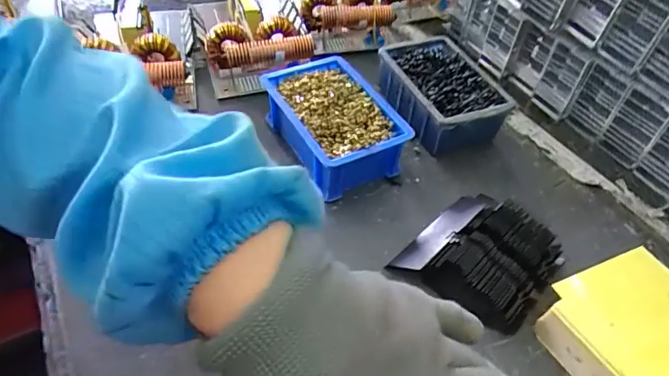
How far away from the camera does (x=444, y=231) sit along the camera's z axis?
1.334 ft

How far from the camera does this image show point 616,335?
12.80 inches

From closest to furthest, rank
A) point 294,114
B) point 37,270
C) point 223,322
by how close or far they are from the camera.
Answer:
point 223,322
point 37,270
point 294,114

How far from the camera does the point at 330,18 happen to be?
605 millimetres

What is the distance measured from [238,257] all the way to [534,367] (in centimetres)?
27.6

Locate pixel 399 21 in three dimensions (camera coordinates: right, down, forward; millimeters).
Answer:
(104, -265, 726)

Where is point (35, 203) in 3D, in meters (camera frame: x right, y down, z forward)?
(-0.132, 0.007, 0.201)

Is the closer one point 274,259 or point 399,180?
point 274,259

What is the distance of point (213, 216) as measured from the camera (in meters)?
0.168

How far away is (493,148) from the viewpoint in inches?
20.09

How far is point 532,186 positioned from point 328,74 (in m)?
0.247

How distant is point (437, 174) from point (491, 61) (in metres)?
0.235

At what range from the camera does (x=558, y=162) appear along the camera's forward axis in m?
0.510

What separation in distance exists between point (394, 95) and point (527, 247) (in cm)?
22.9

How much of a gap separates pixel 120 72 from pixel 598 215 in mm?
452

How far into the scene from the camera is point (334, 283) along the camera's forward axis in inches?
7.46

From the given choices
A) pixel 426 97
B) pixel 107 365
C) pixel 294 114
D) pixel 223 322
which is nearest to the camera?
pixel 223 322

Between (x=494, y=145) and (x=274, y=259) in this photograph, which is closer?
(x=274, y=259)

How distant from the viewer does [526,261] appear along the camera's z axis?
379mm

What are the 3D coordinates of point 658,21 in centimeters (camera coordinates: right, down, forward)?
(31.5, -16.2, 44.2)

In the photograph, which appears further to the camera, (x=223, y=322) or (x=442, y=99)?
(x=442, y=99)

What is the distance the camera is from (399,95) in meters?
0.513

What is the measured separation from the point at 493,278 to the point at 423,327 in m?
0.184
